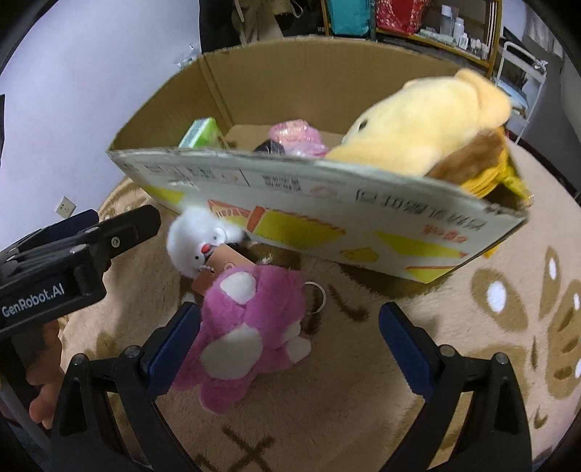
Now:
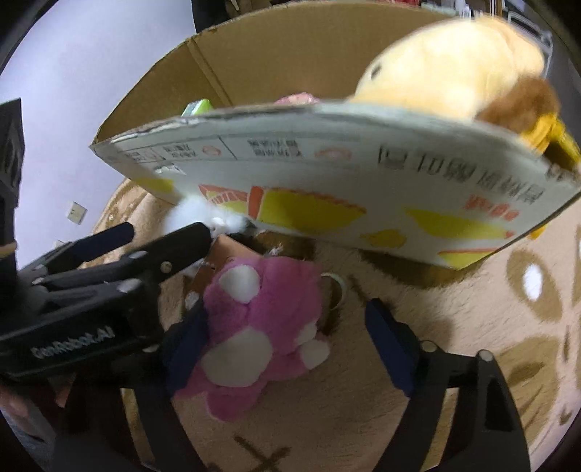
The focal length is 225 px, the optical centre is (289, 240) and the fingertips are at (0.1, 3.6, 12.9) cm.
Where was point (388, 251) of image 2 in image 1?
[364, 265]
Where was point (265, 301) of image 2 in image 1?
[259, 303]
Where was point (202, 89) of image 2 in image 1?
[207, 106]
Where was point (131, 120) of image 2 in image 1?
[145, 130]
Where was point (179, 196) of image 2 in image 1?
[186, 207]
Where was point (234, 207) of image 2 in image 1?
[234, 221]
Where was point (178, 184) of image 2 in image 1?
[188, 197]
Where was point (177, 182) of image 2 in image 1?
[188, 195]
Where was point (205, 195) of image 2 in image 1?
[211, 209]
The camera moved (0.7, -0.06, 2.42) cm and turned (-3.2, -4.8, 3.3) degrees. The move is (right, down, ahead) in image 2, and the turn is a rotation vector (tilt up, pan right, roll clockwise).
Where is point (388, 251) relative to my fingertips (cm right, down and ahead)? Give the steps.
Match in image 1: (364, 265)
Lens distortion: small
Without the rotation = (364, 265) rotated by (3.2, 4.8, -3.3) degrees = (386, 248)
Shift in y = 248 - 251 = -3 px, too small to triangulate
Depth ≈ 12.6 cm
Right of the camera ≈ 6.0 cm
Down from the camera ≈ 0.6 cm
Offset = (right, down, depth) - fingertips = (6.0, 0.6, 12.6) - (0.1, 3.6, 12.9) = (5.9, -3.0, -0.3) cm
Between the fingers? no
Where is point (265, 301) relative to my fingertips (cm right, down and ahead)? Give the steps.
Match in image 1: (259, 303)
Lens distortion: small
Without the rotation = (259, 303) rotated by (3.2, 4.8, -3.3) degrees = (282, 290)
Shift in x = 282 - 265 = 17 px
Pixels from centre = 282 - 289 = -7 px
Depth = (focal length · move right - pixels from centre · move ahead) / shift = (225 · 0.7 - (-7) · 2.42) / 17 = (157.5 - (-16.94)) / 17 = 174.44 / 17 = 10.3 cm
Right of the camera = (x - centre x) · depth / focal length = (265 - 289) · 10.3 / 225 = -1.1 cm
Down from the camera = (y - centre y) · depth / focal length = (301 - 240) · 10.3 / 225 = 2.8 cm
Offset = (right, down, depth) - fingertips = (-1.1, 2.8, 10.3) - (0.1, 3.6, 12.9) = (-1.2, -0.8, -2.6) cm
Between the fingers? maybe
